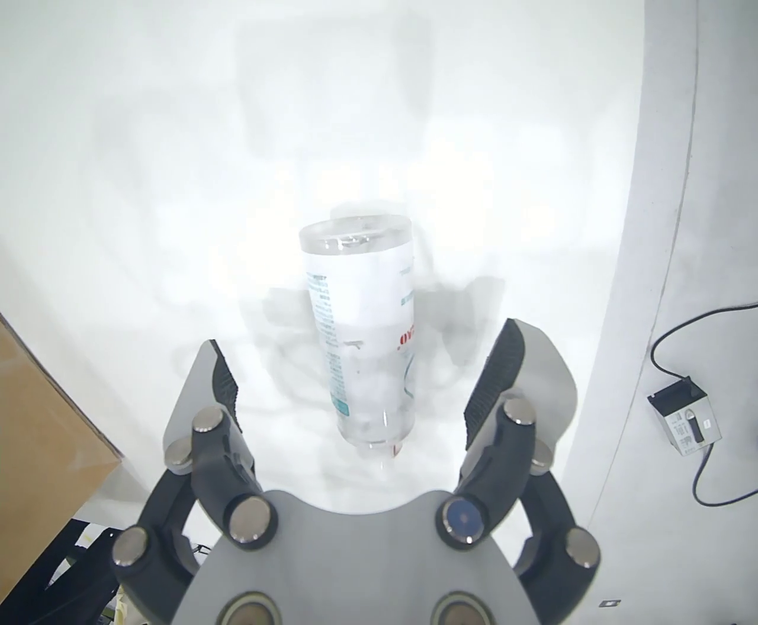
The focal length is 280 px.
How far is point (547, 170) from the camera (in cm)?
9.5
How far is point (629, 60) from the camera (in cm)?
7.6
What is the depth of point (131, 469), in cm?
25.0
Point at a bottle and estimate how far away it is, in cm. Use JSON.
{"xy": [359, 261], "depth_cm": 8.1}
